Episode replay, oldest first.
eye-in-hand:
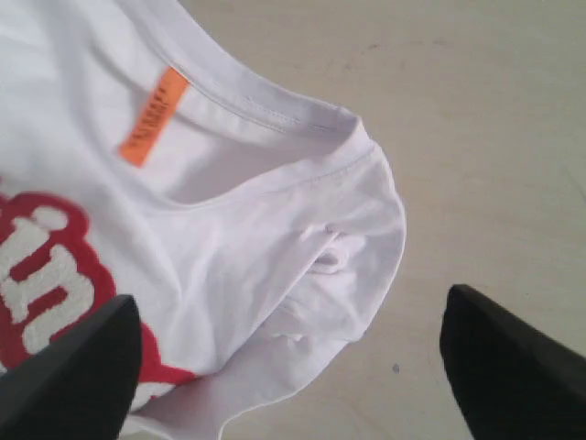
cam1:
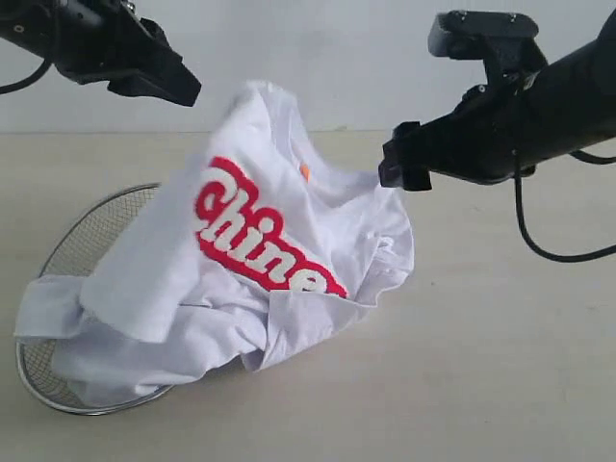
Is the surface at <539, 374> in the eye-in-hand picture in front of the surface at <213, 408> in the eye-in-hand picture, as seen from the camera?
Yes.
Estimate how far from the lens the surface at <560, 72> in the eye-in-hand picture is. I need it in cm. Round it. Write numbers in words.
Thirty-three centimetres.
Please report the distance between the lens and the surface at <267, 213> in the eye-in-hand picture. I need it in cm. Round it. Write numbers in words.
Thirty-one centimetres.
